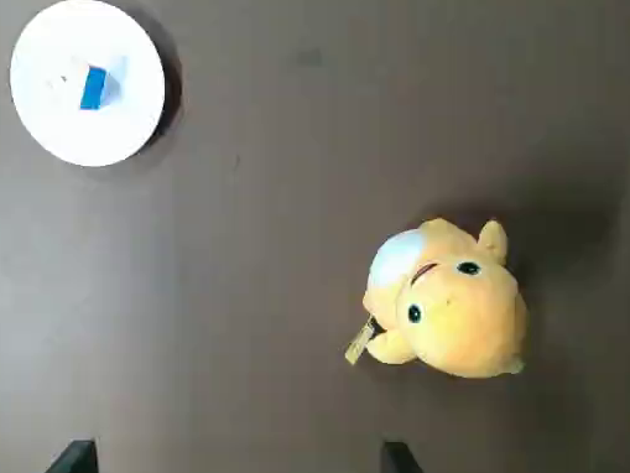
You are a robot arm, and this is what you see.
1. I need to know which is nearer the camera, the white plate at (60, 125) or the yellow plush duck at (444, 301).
the yellow plush duck
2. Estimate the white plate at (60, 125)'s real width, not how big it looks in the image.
19.0 cm
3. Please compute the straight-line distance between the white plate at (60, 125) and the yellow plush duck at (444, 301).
48.4 cm
